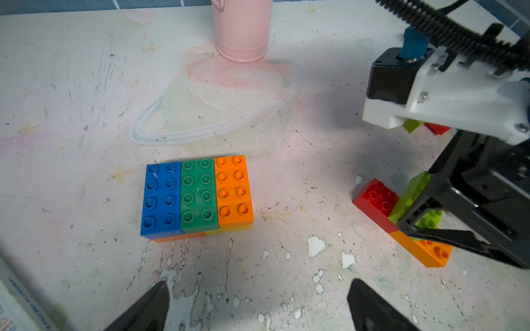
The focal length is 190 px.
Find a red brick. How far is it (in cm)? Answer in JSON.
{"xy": [375, 200], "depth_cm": 20.0}
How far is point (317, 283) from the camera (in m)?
0.183
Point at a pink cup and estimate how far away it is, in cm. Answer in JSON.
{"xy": [240, 28], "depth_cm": 26.6}
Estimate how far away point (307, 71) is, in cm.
31.0
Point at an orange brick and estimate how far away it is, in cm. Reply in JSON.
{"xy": [428, 254], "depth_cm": 17.6}
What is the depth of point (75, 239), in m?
0.185
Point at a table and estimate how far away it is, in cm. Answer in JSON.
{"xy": [85, 100], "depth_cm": 25.5}
